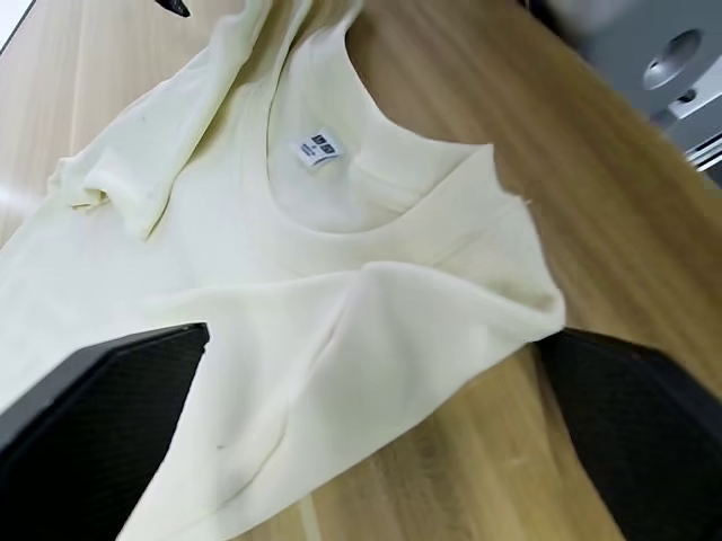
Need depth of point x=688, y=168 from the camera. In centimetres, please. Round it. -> Roughly 9cm
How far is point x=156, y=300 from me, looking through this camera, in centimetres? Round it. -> Roughly 16cm
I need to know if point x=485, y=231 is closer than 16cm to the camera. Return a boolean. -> True
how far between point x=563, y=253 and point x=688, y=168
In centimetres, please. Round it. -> Roughly 4cm
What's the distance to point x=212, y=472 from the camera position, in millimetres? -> Roughly 125mm
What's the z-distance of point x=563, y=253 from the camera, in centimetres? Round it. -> Roughly 9cm
